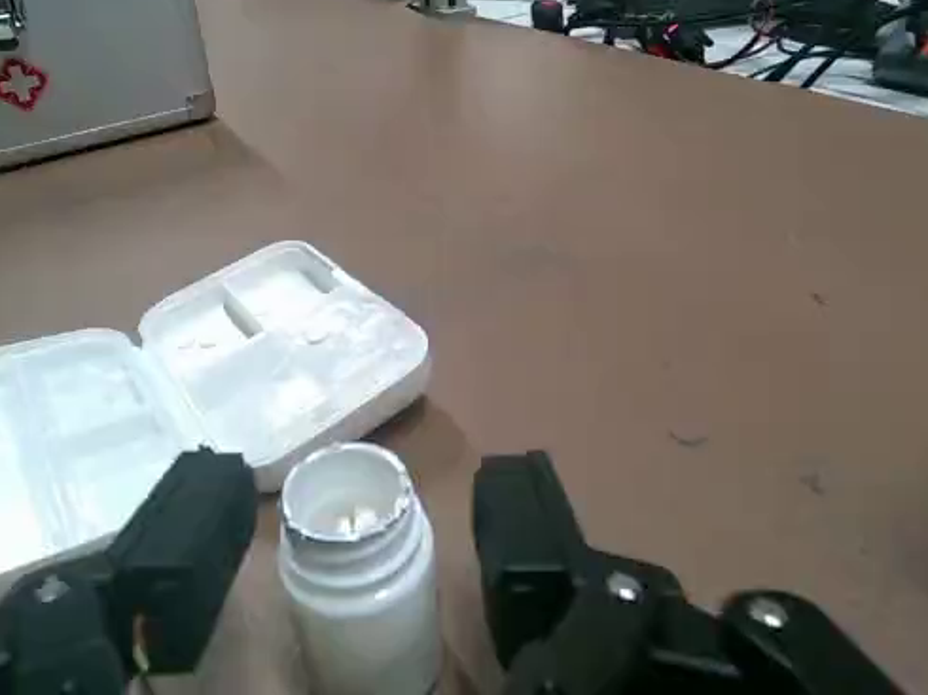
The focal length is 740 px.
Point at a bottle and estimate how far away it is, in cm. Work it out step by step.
Pixel: (356, 538)
Edge pixels: (281, 575), (434, 565)
Size in the image = √((434 − 281)² + (575 − 565)²) = 153 px
Real size ≈ 3.1 cm
Distance from the camera = focal length × real size ÷ size in the image = 740 × 3.1 ÷ 153 = 15.0 cm
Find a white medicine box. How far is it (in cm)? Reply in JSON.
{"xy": [16, 453], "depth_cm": 21.7}
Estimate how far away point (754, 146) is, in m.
0.424
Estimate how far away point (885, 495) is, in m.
0.201
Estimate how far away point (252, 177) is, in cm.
44.4
